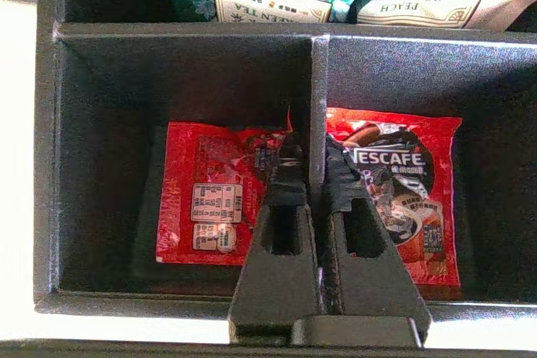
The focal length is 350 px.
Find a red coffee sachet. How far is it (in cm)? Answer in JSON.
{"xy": [201, 191], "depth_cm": 18.9}
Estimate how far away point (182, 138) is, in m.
0.19
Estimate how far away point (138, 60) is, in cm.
13.8
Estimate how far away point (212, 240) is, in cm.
18.3
